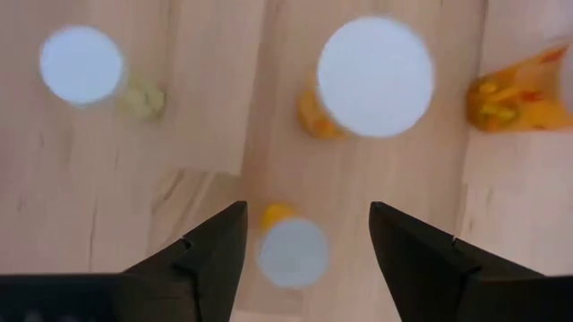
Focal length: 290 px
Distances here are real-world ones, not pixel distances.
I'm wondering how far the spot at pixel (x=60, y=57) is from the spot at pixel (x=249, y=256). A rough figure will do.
13 cm
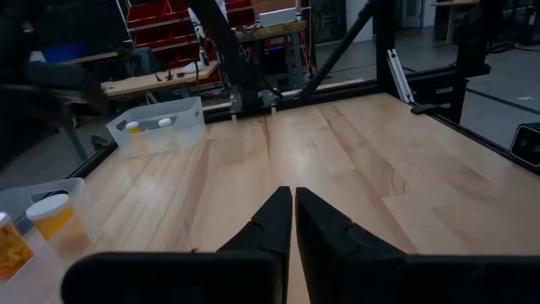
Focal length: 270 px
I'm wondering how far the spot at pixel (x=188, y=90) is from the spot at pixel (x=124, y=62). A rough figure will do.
85 cm
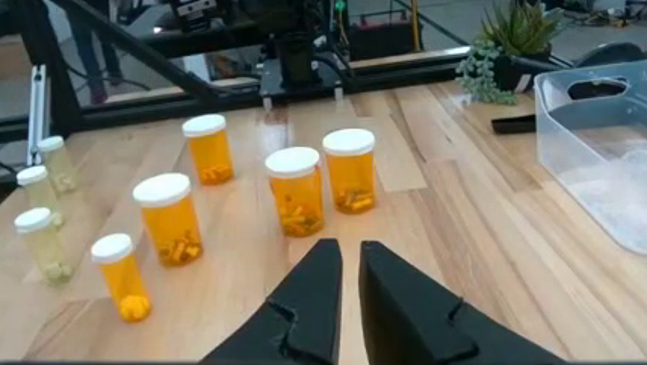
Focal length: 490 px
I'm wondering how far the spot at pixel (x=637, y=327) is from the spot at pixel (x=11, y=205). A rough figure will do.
60 cm
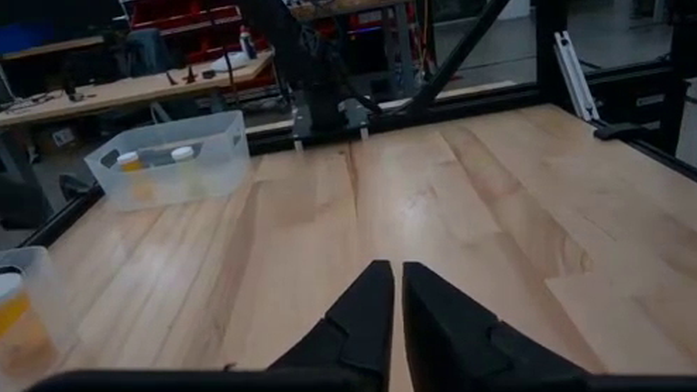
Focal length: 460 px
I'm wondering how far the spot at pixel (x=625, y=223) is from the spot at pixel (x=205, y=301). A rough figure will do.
38 cm
